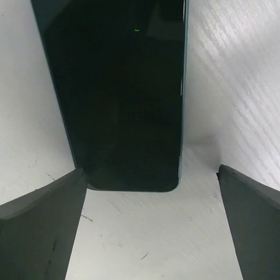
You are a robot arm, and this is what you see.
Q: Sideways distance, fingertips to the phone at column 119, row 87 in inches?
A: Close to 0.7 in to the left.
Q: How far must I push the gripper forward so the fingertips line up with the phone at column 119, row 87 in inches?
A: 0.7 in.
